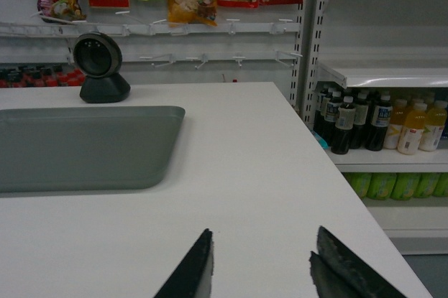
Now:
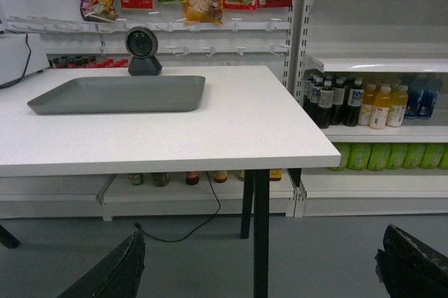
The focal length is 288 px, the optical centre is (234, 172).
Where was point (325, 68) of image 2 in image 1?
[348, 83]
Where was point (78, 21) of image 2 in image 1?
[36, 23]
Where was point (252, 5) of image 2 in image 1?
[253, 2]
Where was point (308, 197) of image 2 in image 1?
hidden
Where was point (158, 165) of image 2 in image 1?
out of view
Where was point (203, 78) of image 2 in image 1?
[182, 110]
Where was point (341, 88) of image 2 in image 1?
[364, 105]
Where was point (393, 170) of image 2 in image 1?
[423, 199]
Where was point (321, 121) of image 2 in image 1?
[340, 145]
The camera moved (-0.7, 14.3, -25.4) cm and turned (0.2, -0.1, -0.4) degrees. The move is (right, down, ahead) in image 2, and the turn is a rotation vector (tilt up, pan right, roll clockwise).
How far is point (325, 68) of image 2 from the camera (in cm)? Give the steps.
In image 1: (348, 83)
Lens distortion: small
With the camera's turn undone = (348, 83) rotated by (-0.2, 0.1, 0.4) degrees = (349, 85)
Disparity in x = 349 - 325 = 24 px
Pixels from centre = 349 - 234 = 115 px
Depth = (focal length · move right - pixels from centre · move ahead) / disparity = (288 · (-0.7) - 115 · (-25.4)) / 24 = (-201.6 - (-2921)) / 24 = 2719.4 / 24 = 113.3 cm
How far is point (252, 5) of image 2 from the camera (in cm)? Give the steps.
In image 1: (253, 2)
Lens distortion: small
With the camera's turn undone = (253, 2) rotated by (-0.2, 0.1, 0.4) degrees = (255, 3)
Disparity in x = 255 - 252 = 3 px, too small to triangulate
Depth by eye ≈ 129.6 cm
